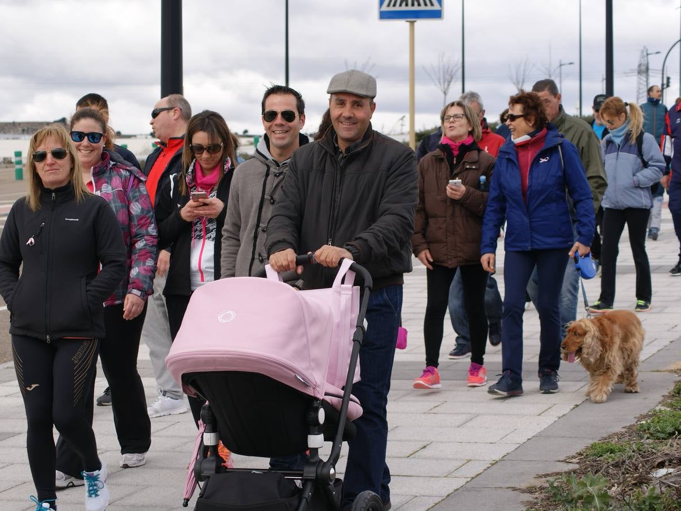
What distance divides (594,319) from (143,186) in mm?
3207

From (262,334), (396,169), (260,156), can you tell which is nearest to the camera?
(262,334)

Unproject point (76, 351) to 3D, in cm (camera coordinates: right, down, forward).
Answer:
(-126, 46, 502)

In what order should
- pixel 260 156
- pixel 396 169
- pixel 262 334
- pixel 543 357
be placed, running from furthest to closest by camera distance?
pixel 543 357 > pixel 260 156 > pixel 396 169 > pixel 262 334

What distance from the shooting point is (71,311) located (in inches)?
197

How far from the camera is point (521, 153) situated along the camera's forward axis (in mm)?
7426

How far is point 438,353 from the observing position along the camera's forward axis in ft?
25.9

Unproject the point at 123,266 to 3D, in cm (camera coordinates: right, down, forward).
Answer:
(-108, 5, 527)

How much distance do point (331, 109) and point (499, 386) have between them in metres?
3.21

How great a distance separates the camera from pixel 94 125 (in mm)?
5949

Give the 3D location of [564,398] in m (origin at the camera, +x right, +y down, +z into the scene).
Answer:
(1.54, 0.98, 7.31)

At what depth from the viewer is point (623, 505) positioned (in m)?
4.40

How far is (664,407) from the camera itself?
6593 mm

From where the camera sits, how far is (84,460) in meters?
5.14

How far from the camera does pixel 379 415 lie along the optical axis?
15.7 ft

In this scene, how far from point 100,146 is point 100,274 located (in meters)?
1.11

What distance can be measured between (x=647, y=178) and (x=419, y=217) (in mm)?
3642

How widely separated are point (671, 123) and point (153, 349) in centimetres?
850

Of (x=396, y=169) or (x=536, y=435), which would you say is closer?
(x=396, y=169)

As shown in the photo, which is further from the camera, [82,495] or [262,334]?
[82,495]

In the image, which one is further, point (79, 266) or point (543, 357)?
point (543, 357)

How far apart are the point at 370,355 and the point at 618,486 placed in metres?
1.31

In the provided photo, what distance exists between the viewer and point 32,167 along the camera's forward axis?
17.1 ft
